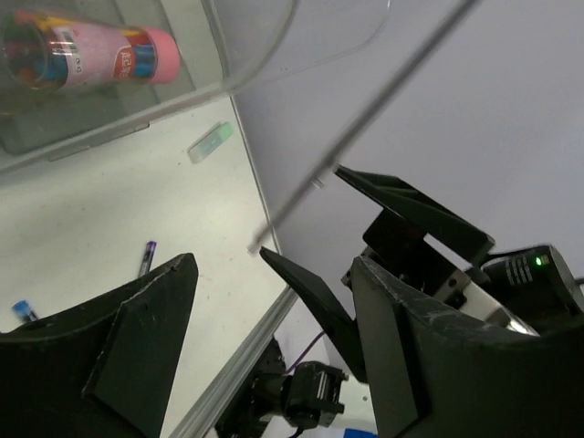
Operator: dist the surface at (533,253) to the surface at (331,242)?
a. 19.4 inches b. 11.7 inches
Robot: a
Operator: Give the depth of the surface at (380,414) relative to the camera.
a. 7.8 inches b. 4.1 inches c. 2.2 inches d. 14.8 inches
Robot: b
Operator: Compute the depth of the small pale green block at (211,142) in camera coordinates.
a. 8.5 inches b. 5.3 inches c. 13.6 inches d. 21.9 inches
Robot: d
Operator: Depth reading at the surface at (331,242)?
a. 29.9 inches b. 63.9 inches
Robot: a
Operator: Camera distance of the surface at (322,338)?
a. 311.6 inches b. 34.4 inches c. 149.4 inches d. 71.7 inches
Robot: b
